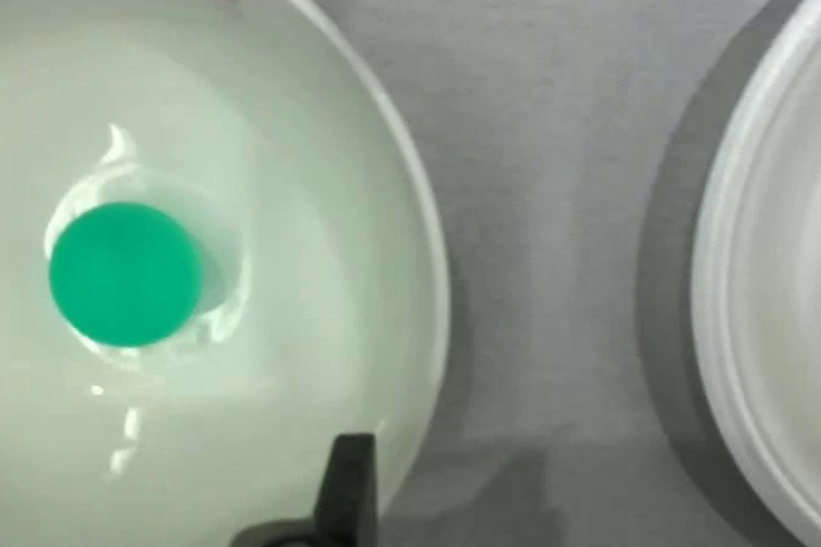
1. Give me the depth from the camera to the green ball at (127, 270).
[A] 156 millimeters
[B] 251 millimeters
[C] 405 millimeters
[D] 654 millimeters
B
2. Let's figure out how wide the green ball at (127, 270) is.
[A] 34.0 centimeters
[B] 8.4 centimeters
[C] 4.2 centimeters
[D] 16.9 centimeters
C
